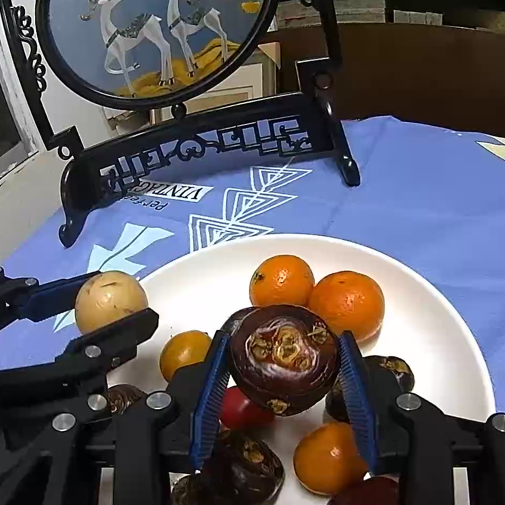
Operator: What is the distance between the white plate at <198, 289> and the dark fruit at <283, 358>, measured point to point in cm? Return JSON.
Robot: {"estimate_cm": 15.0}
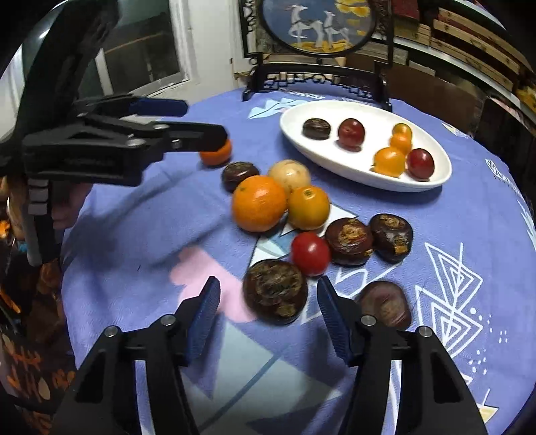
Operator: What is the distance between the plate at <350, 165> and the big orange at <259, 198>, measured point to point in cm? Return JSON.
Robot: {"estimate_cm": 9.1}
